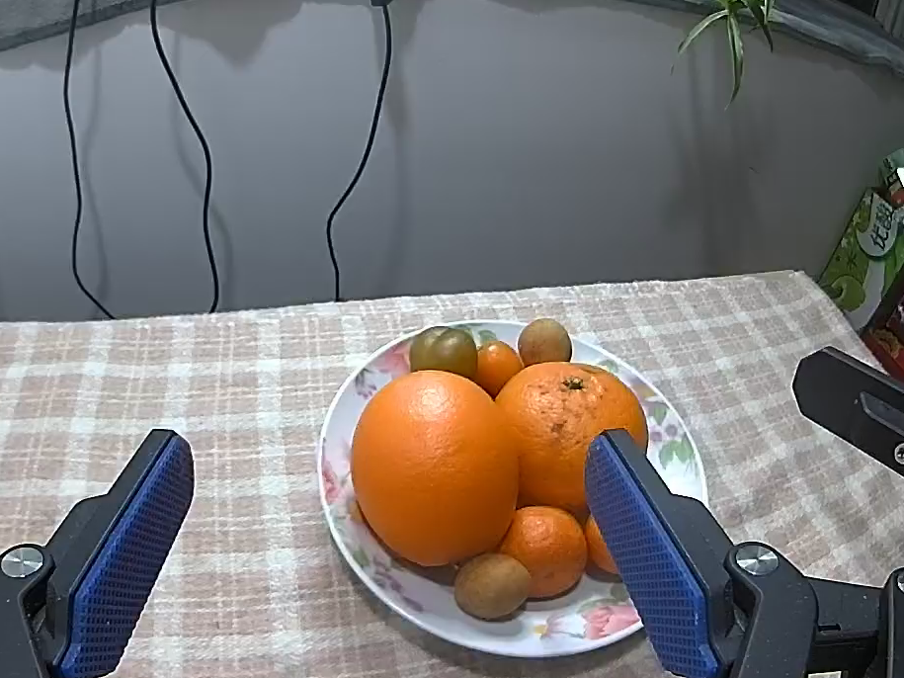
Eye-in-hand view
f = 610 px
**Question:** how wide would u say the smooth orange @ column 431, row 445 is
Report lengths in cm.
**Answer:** 6.1 centimeters

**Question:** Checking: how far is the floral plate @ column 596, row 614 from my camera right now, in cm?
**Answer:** 20.1 centimeters

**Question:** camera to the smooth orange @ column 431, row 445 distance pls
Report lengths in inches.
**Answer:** 8.2 inches

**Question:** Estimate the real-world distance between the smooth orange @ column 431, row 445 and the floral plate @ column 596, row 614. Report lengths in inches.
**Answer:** 3.9 inches

